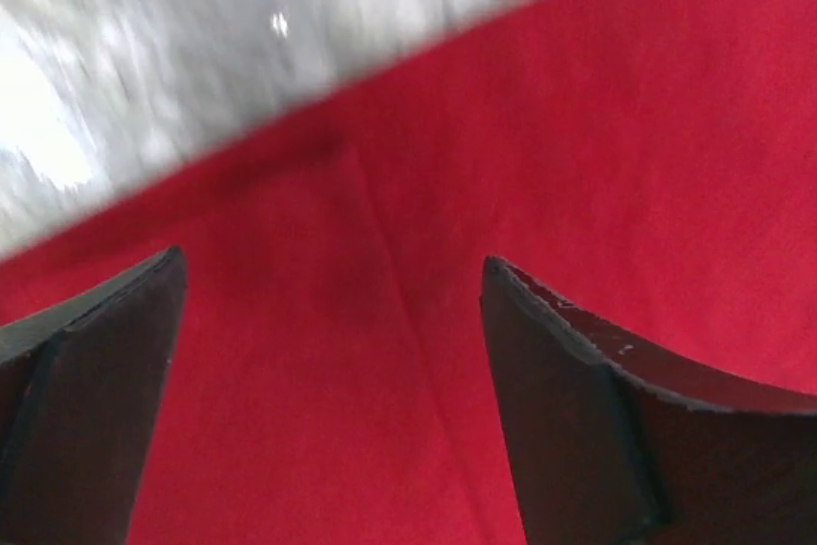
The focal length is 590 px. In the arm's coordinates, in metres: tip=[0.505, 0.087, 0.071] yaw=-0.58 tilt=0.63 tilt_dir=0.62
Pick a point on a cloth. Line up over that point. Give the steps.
Cloth: at (625, 137)
Going straight down, the gripper lands at: (299, 205)
Offset right in the image ≈ 0.120 m
Offset up in the image ≈ 0.019 m
Image right, in the arm's axes = (cos(yaw), sin(yaw)) = (cos(-0.58), sin(-0.58)) = (0.836, -0.548)
Image up, in the arm's axes = (-sin(yaw), cos(yaw)) = (0.548, 0.836)
Move = offset right · image right + offset up · image up = 0.120 · (0.836, -0.548) + 0.019 · (0.548, 0.836) = (0.111, -0.050) m
Target = tip + move = (0.505, 0.087) + (0.111, -0.050) = (0.616, 0.037) m
Distance to move = √(0.111² + (-0.050)²) = 0.122 m
Lined up before the move (within 0.02 m)? 0.122 ≥ 0.02, so no
